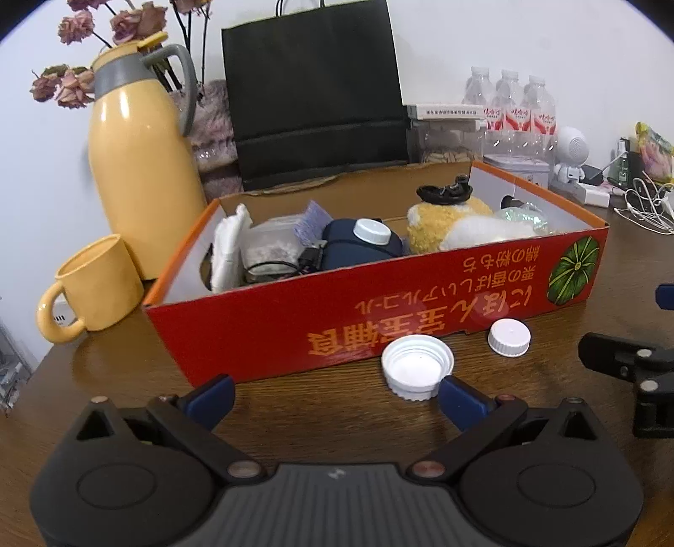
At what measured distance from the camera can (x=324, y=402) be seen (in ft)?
0.58

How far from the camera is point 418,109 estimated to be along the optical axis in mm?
334

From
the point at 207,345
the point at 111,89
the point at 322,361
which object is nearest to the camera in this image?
the point at 207,345

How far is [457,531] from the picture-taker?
0.133 feet

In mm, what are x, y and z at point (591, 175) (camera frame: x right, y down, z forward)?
(527, -268, 448)

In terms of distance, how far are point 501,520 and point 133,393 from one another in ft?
0.80

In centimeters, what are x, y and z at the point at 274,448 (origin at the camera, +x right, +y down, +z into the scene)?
(-3.4, 7.8, 15.3)

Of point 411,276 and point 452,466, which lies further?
point 411,276

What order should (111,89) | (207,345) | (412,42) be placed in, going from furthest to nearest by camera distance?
1. (412,42)
2. (111,89)
3. (207,345)

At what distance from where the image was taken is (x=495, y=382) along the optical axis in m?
0.17

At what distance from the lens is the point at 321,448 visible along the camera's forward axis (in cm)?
15.1

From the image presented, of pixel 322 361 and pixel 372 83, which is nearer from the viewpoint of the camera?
pixel 322 361

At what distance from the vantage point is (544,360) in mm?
172

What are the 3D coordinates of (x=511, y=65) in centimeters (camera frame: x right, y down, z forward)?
(32.8, -45.2, 39.0)

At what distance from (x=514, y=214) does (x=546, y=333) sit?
0.10 m

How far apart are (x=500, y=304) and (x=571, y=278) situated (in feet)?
0.23

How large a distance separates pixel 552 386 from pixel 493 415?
114 millimetres

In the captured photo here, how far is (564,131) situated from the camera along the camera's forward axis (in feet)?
1.36

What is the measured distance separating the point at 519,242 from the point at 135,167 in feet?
1.24

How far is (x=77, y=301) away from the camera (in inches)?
9.79

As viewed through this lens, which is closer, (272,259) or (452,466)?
(452,466)

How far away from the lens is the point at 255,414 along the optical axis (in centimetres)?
17.4
